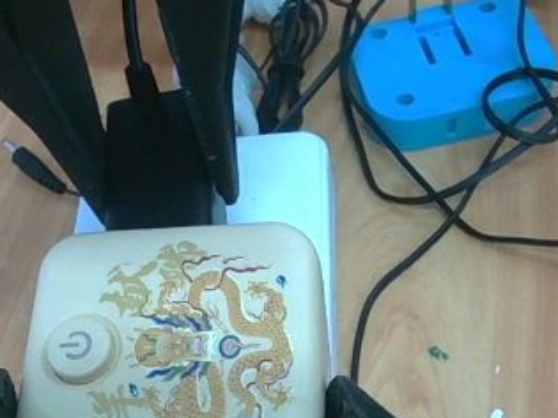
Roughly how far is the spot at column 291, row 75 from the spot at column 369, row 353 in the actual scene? The distance is about 4.8 in.
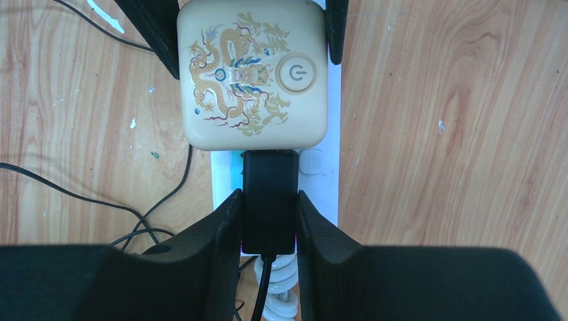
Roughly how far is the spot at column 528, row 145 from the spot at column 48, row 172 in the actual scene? The distance is about 13.9 in.
